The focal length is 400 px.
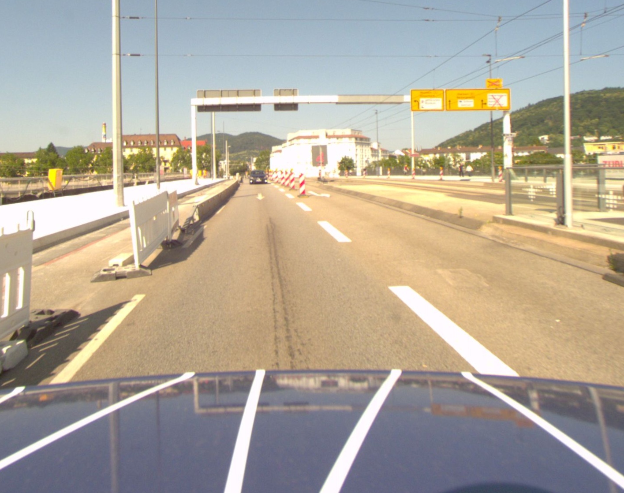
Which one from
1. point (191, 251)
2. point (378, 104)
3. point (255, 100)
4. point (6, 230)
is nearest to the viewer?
point (191, 251)

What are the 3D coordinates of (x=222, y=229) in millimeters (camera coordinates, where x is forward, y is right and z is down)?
(10694, -2444, -441)

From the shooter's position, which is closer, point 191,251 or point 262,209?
point 191,251

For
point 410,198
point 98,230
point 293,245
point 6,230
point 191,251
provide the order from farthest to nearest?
point 410,198
point 98,230
point 6,230
point 293,245
point 191,251

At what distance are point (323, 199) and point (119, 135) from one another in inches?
386

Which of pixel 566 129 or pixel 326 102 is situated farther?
pixel 326 102

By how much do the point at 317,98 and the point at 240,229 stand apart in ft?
88.9

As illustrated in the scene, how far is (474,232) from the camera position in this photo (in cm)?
951

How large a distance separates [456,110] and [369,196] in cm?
2282

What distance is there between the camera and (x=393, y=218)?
12433 millimetres

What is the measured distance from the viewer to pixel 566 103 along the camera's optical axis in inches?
270

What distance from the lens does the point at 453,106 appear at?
3635 cm

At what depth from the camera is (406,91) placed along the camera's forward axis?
3611 cm

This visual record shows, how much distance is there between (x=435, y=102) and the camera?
36.0 metres

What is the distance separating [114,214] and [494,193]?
51.2 feet

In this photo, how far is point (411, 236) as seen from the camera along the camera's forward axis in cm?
959

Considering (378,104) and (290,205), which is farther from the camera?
(378,104)

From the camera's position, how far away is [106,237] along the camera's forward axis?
10.2m

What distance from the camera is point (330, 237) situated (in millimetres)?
9569

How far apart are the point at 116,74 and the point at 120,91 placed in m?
0.62

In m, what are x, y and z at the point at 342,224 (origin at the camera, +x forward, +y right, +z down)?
(11.41, 0.77, -0.64)

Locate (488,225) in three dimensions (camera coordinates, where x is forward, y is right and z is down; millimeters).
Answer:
(9965, 4010, -558)

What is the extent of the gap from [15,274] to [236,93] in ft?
112
